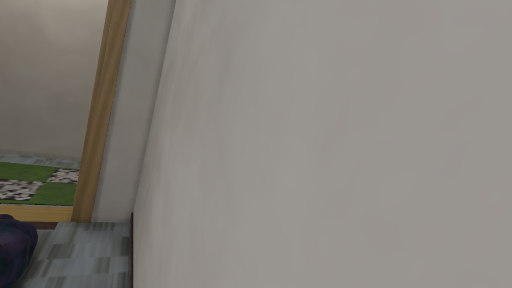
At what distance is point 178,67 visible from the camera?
1.01 meters

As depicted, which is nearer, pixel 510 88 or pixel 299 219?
pixel 510 88

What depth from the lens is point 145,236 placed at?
1.03 m

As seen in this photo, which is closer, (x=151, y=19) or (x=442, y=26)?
(x=442, y=26)

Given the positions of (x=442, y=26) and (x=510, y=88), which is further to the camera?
(x=442, y=26)

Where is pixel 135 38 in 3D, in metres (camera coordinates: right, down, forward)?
(-0.735, -0.643, 1.512)

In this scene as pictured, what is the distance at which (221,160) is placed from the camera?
0.41 meters

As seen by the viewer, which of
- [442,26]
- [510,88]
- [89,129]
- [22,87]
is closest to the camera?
[510,88]

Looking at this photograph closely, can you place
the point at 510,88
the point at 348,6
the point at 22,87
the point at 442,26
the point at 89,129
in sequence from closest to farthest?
the point at 510,88 → the point at 442,26 → the point at 348,6 → the point at 89,129 → the point at 22,87

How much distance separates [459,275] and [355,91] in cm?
12.7

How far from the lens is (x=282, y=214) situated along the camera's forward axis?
0.24 meters

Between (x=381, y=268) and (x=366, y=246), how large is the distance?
0.048 ft

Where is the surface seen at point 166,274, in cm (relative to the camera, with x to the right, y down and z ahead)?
(-22.1, 32.3, 61.3)

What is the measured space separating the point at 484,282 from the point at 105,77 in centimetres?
175.3

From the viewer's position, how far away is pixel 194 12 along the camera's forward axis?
89.0cm

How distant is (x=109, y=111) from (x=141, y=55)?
15.70 inches

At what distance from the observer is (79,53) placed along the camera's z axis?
8.007 feet

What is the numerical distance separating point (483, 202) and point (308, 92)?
0.16 metres

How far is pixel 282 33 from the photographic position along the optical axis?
0.30 metres

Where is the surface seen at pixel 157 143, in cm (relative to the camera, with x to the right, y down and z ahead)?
(-47.4, -0.2, 119.4)

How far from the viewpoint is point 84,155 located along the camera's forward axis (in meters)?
1.53

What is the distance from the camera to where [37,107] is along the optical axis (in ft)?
7.85

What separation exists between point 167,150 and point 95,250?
932mm
